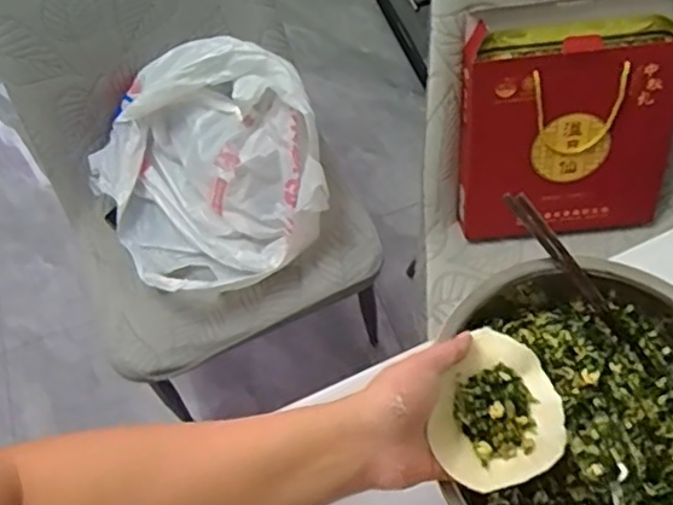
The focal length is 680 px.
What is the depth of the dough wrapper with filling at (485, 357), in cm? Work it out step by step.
Edges: (486, 328), (486, 494)
Real span: about 12.1 cm
Span in pixels = 494 - 328 = 166 px
Depth = focal length * real span / span in pixels = 680 * 12.1 / 166 = 49.6 cm
